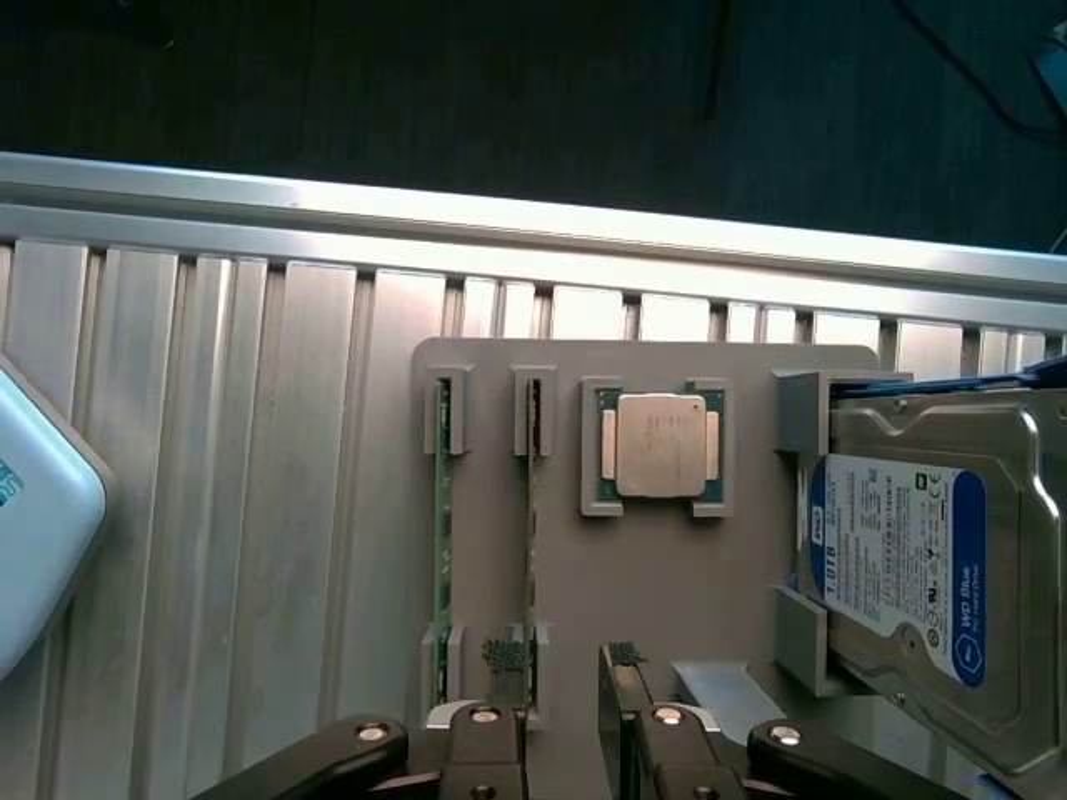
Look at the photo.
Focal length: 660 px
Q: To carry the silver hard drive at (936, 500) over to the square silver processor chip at (661, 429), should the arm head toward the left side of the frame? Answer in JSON.
A: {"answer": "yes"}
Q: If the photo were flipped horizontally, which side would the silver hard drive at (936, 500) be on, right or left? Answer in JSON.
A: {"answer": "left"}
